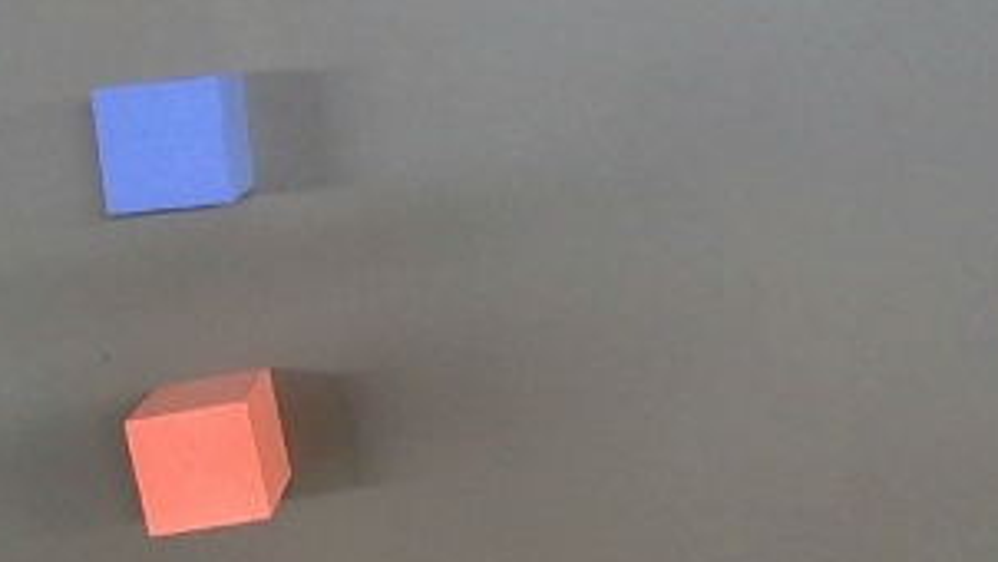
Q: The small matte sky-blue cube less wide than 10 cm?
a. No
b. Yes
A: b
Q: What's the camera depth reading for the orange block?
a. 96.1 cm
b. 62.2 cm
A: b
